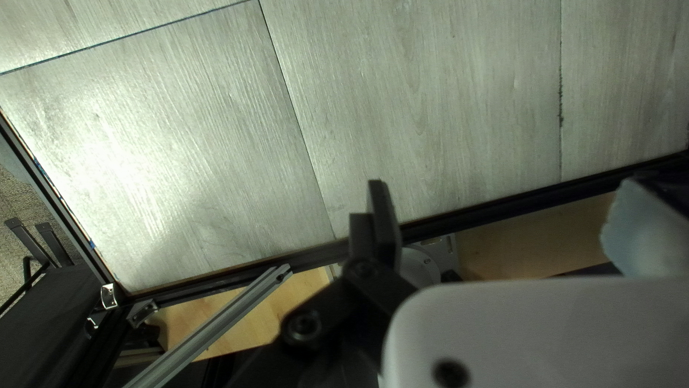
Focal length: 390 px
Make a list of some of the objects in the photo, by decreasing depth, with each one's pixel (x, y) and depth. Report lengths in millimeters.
1. light wooden board: [261, 326], 595 mm
2. light wooden board: [551, 241], 552 mm
3. light wooden board: [179, 149], 453 mm
4. light wooden board: [451, 105], 450 mm
5. light wooden board: [625, 63], 441 mm

